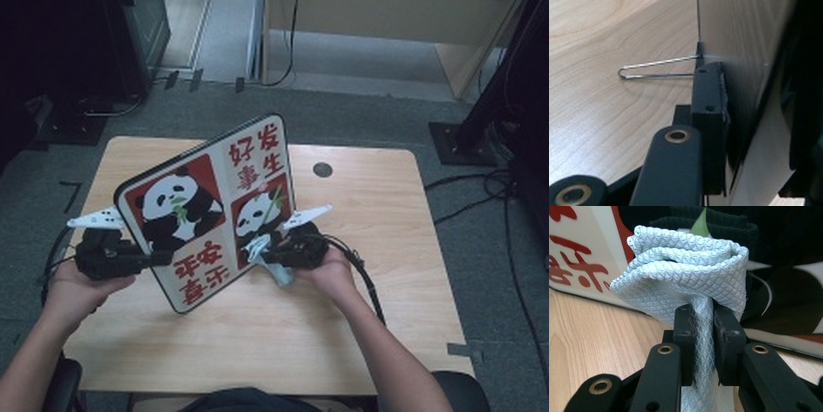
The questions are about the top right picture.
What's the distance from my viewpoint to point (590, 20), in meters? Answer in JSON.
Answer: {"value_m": 0.293}
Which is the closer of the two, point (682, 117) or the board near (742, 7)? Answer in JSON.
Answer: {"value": "board near (742, 7)"}
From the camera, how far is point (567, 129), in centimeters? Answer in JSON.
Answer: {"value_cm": 23.3}
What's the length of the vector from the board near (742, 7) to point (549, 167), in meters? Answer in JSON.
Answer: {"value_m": 0.190}
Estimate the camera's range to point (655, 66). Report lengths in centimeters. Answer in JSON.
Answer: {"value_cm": 28.4}
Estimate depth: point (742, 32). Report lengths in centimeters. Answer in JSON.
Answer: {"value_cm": 7.4}
